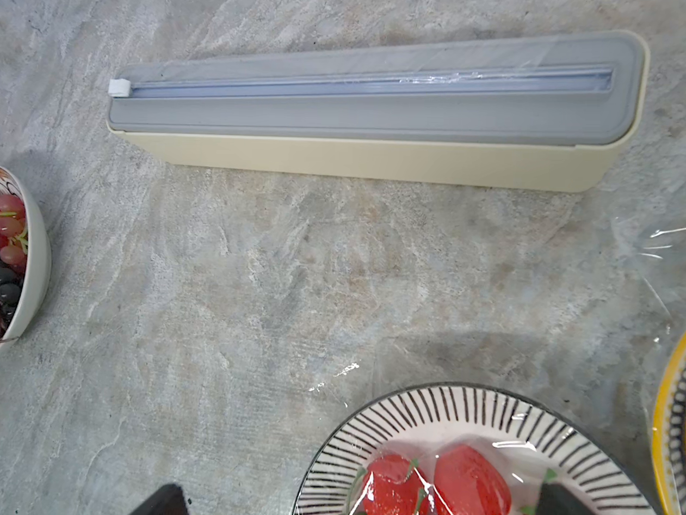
is the wrap at column 439, row 512 down or up from the strawberry plate at column 412, row 415 in the frame
Format: JSON
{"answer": "down"}
moving the wrap at column 439, row 512 right: does that increase its distance from the gripper? Format: JSON
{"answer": true}
Which direction should the gripper move sideways to line up with the strawberry plate at column 412, row 415? Format: JSON
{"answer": "right"}
